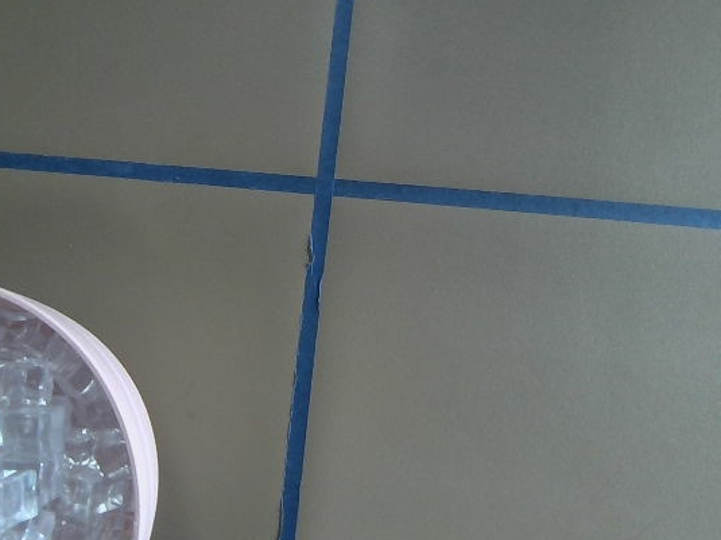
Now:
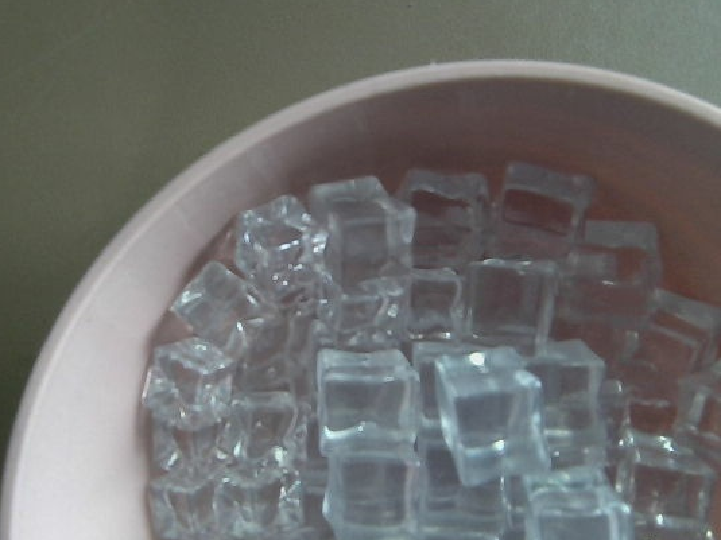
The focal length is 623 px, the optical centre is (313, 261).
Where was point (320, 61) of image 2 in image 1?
[8, 235]
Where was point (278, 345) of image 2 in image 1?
out of view
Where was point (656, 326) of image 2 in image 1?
[101, 402]
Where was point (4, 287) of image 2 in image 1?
out of view
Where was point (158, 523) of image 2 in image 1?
out of view
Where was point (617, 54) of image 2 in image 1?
[169, 241]
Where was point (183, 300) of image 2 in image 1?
out of view
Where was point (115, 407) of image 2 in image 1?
out of view
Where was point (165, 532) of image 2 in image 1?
out of view
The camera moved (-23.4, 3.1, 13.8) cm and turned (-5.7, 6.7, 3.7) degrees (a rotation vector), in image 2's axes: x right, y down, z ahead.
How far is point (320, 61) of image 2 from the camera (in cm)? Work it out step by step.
Match in image 1: (8, 235)
Lens distortion: small
Corrected for the turn = (8, 235) rotated by (5.7, -6.7, -3.7) degrees = (-94, 192)
Parallax in x = -94 - 320 = -414 px
Pixels from centre = -94 - 313 = -407 px
Depth = (focal length * move right - pixels from centre * move ahead) / parallax = (623 * (-23.4) - (-407) * 13.8) / (-414) = (-14578.2 - (-5616.6)) / (-414) = -8961.6 / (-414) = 21.6 cm
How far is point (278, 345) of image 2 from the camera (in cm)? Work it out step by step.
Match in image 1: out of view, so can't triangulate
Depth by eye ≈ 17.2 cm
